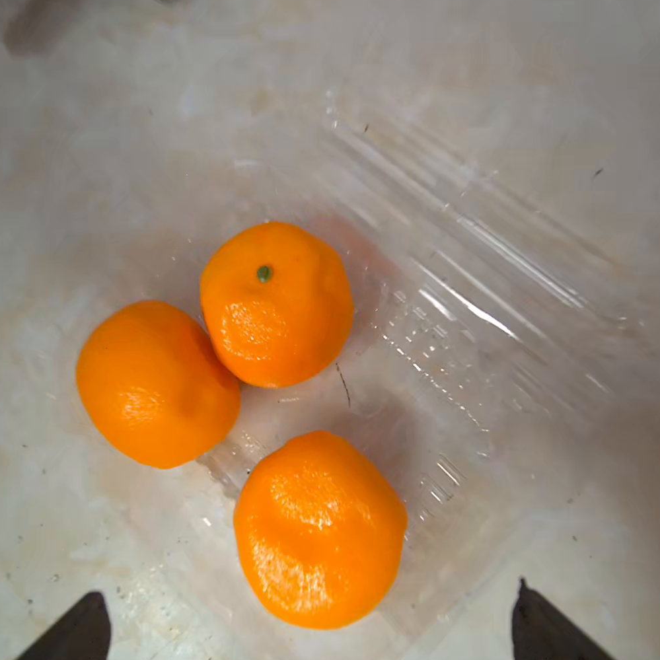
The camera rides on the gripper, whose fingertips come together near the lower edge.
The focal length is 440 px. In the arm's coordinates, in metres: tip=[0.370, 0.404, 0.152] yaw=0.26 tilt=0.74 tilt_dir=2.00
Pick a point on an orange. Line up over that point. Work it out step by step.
Orange: pixel (319, 517)
Going straight down, the gripper lands at: (338, 567)
Offset right in the picture ≈ -0.007 m
Offset up in the picture ≈ 0.017 m
Picture right, in the arm's axes = (cos(yaw), sin(yaw)) = (cos(0.26), sin(0.26)) = (0.966, 0.257)
Picture up, in the arm's axes = (-sin(yaw), cos(yaw)) = (-0.257, 0.966)
Move = offset right × picture right + offset up × picture up = -0.007 × (0.966, 0.257) + 0.017 × (-0.257, 0.966) = (-0.011, 0.015) m
New position = tip + move = (0.370, 0.404) + (-0.011, 0.015) = (0.359, 0.419) m
Distance to move = √((-0.011)² + 0.015²) = 0.019 m
Lined up already (within 0.02 m)? 0.019 < 0.02, so yes
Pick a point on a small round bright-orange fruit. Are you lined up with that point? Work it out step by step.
Small round bright-orange fruit: pixel (160, 399)
Going straight down, the gripper lands at: (338, 567)
Offset right in the picture ≈ -0.076 m
Offset up in the picture ≈ 0.064 m
Picture right, in the arm's axes = (cos(yaw), sin(yaw)) = (cos(0.26), sin(0.26)) = (0.966, 0.257)
Picture up, in the arm's axes = (-sin(yaw), cos(yaw)) = (-0.257, 0.966)
Move = offset right × picture right + offset up × picture up = -0.076 × (0.966, 0.257) + 0.064 × (-0.257, 0.966) = (-0.090, 0.042) m
New position = tip + move = (0.370, 0.404) + (-0.090, 0.042) = (0.280, 0.446) m
Distance to move = √((-0.090)² + 0.042²) = 0.099 m
Lined up (within 0.02 m)? 0.099 ≥ 0.02, so no
